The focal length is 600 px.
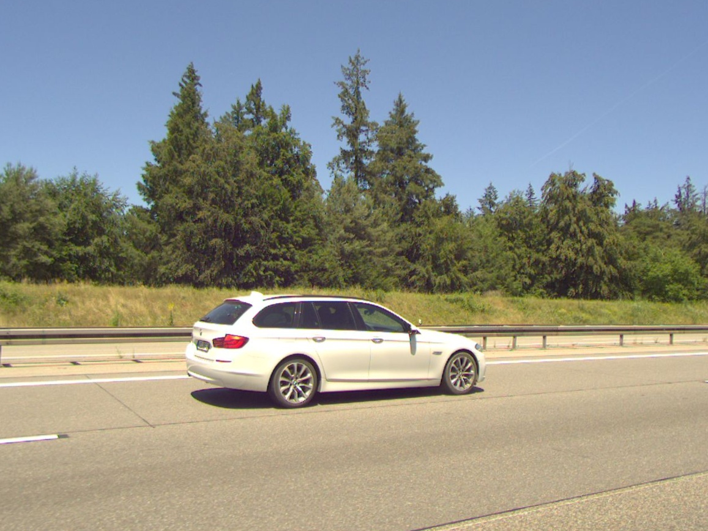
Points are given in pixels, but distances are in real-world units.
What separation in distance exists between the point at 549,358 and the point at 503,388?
17.7 feet

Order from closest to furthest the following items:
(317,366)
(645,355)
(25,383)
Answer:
(25,383) < (317,366) < (645,355)

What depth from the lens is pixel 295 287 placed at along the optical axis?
42.7m

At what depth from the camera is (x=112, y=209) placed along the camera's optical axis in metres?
60.9

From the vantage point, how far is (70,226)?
58.2 metres

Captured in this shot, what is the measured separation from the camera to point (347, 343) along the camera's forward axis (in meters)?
8.72

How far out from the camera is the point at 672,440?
260 inches

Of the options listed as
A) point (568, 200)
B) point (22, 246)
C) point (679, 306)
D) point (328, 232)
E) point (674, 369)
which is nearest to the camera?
point (674, 369)

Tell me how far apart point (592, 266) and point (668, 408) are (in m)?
72.1

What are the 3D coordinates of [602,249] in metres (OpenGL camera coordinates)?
(30.49, 1.83, -77.53)

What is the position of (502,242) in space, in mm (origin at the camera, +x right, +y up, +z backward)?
(18608, 2759, -78621)

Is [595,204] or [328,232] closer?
[328,232]

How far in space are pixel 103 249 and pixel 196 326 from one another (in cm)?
6141

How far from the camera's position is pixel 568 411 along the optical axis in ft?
26.6

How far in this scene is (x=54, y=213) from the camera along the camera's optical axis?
51.6m

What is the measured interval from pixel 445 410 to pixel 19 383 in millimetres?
5087

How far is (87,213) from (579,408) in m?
58.0

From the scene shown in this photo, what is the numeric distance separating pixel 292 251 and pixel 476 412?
151ft

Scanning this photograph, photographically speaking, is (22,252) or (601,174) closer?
(22,252)

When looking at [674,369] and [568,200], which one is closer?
[674,369]

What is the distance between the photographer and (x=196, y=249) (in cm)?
5040

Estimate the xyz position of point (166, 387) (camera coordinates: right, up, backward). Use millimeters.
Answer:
(-2250, -1400, -6988)

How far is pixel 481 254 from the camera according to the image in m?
74.4
